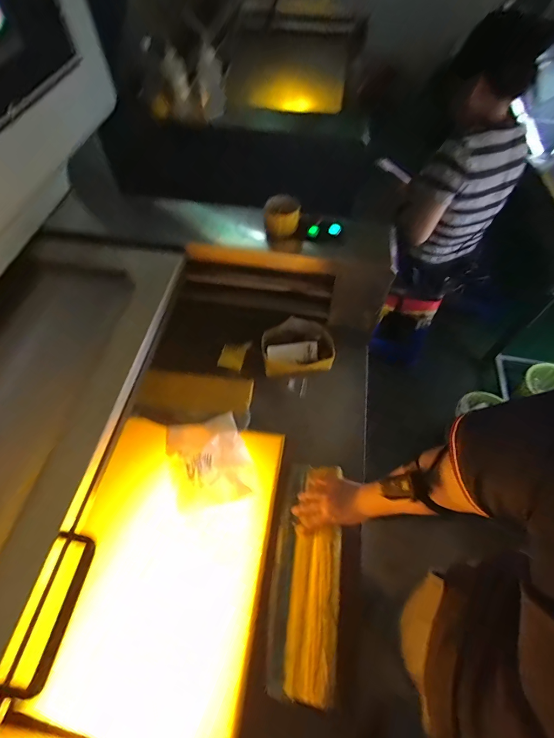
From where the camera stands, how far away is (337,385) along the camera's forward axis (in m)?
1.068

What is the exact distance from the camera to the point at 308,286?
90.0 centimetres

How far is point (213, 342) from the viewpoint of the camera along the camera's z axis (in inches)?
41.53

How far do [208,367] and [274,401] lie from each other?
0.233 meters

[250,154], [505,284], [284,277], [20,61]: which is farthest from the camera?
[505,284]

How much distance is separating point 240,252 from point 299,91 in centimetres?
141.1

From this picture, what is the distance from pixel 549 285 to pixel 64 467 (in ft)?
5.717

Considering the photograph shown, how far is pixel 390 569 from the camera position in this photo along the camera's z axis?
1.308 m

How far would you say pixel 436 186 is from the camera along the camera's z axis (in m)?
1.147

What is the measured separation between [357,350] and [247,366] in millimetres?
332

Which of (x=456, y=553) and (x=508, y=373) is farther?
(x=508, y=373)

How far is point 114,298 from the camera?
94.9cm

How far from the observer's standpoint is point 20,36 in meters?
0.490

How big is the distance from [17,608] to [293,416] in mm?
720

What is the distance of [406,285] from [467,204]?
365 millimetres

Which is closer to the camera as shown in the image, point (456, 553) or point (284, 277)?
point (284, 277)

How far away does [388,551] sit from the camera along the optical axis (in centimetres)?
132.1

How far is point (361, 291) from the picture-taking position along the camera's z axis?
36.40 inches

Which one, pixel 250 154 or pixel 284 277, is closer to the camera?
pixel 284 277

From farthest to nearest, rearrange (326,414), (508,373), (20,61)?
(508,373), (326,414), (20,61)

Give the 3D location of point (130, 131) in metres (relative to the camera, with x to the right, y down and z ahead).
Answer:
(-0.541, -0.879, 1.311)

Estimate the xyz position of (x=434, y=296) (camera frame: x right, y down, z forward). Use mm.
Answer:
(652, -298, 1461)

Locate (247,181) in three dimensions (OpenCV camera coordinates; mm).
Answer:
(-112, -701, 1322)
